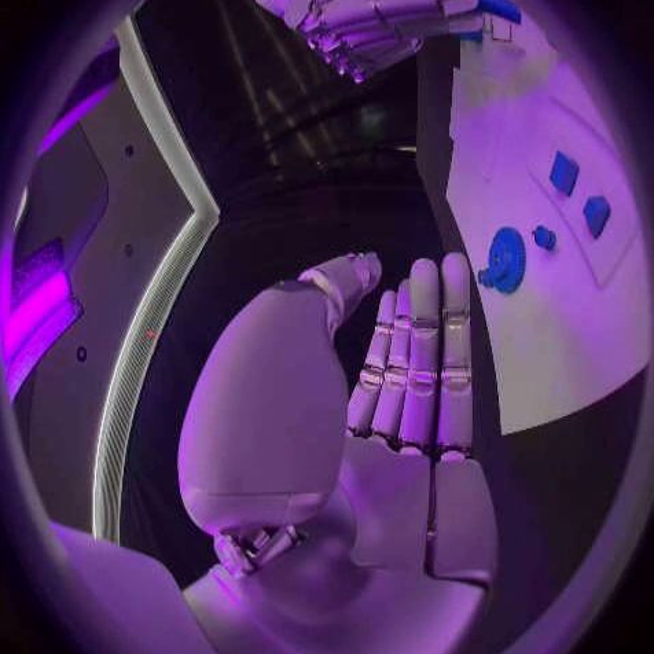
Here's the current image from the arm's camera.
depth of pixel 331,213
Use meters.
1.114 m
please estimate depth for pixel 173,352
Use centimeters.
115.1 cm
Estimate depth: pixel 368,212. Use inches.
40.3 in
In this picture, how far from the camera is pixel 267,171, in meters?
1.337 m
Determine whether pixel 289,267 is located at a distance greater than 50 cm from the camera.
Yes
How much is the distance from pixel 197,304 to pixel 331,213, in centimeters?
112.1 cm
